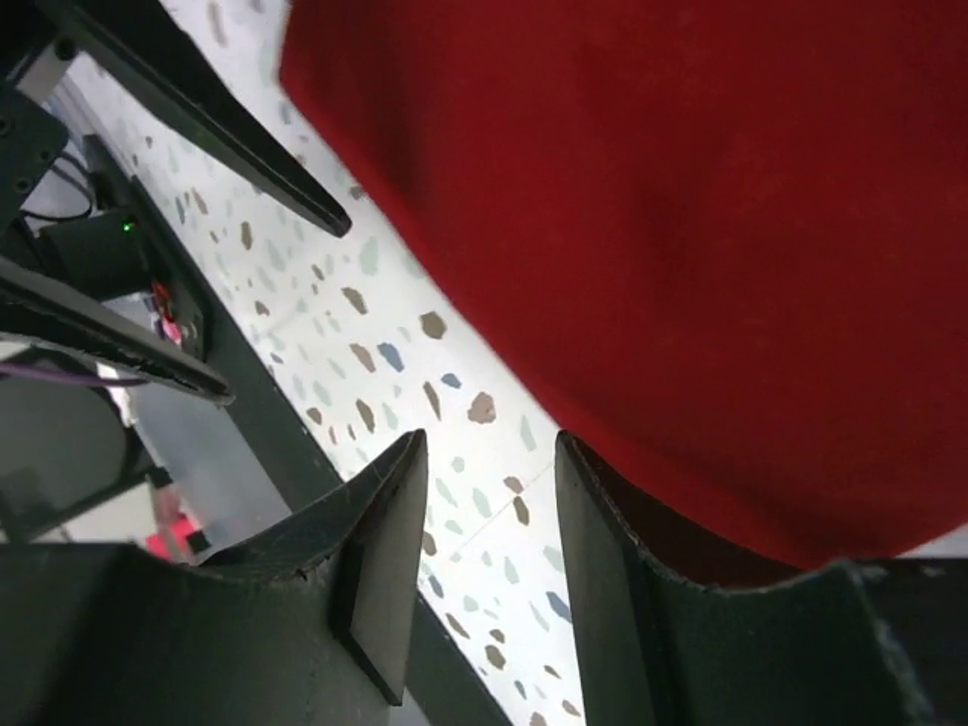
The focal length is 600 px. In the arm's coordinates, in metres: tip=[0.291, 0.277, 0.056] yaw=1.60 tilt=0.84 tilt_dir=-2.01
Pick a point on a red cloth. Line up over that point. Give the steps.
Red cloth: pixel (690, 207)
Going straight down, the gripper lands at: (600, 376)
Gap right in the picture ≈ 0.021 m
Gap up in the picture ≈ 0.054 m
Picture right, in the arm's axes = (cos(yaw), sin(yaw)) = (cos(1.60), sin(1.60)) = (-0.029, 1.000)
Picture up, in the arm's axes = (-sin(yaw), cos(yaw)) = (-1.000, -0.029)
Move = gap right * picture right + gap up * picture up = 0.021 * (-0.029, 1.000) + 0.054 * (-1.000, -0.029) = (-0.055, 0.019) m
Target = tip + move = (0.291, 0.277) + (-0.055, 0.019) = (0.236, 0.296) m
Distance to move = sqrt((-0.055)^2 + 0.019^2) = 0.058 m
Lined up to begin with (within 0.02 m)? 0.058 >= 0.02, so no
